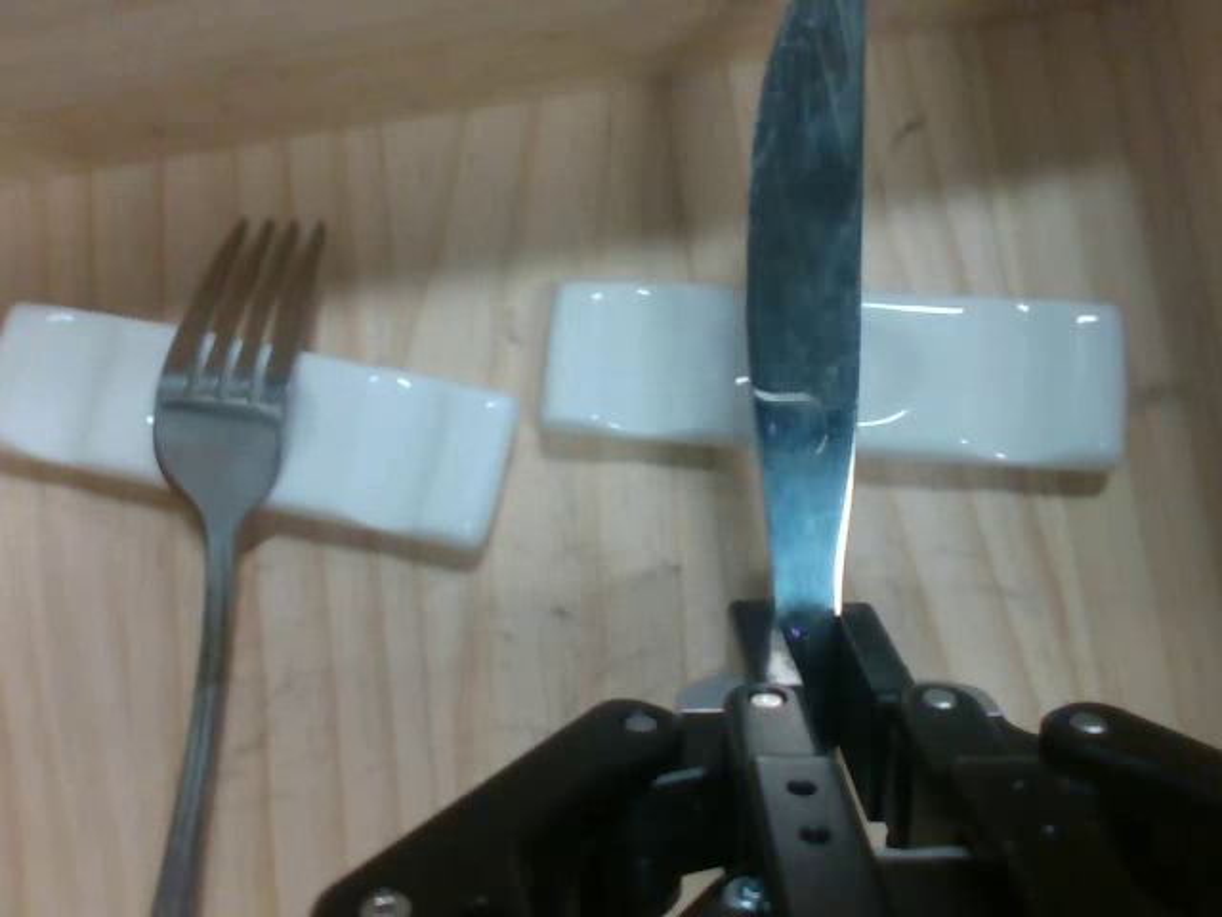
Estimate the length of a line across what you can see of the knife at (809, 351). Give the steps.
True size ~ 1.7 cm
Opposite edges: (749, 350), (859, 352)
Size in the image = sqrt((859 - 749)**2 + (352 - 350)**2) = 110 px
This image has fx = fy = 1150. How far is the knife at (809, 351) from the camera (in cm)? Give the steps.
Distance from the camera = focal length * true size / size in the image = 1150 * 1.7 / 110 = 17.8 cm
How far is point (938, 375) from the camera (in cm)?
22.7
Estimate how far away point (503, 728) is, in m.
0.233
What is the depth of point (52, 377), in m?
0.247
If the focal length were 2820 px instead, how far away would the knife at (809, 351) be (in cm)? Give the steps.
Distance from the camera = focal length * true size / size in the image = 2820 * 1.7 / 110 = 43.6 cm
